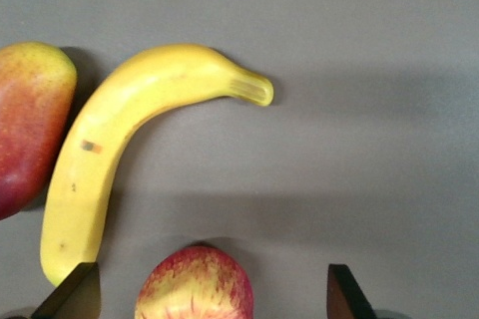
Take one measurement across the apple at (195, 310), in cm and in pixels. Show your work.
Real size ≈ 6.5 cm
Opposite edges: (135, 310), (252, 310)
Apparent size = 252 − 135 = 117 px
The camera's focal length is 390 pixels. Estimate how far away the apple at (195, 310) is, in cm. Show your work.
Depth = focal length × real size / apparent size = 390 × 6.5 / 117 = 21.7 cm
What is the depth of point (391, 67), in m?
0.240
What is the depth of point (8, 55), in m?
0.215
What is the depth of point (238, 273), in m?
0.231
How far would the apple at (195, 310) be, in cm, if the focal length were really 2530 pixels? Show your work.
Depth = focal length × real size / apparent size = 2530 × 6.5 / 117 = 140.6 cm
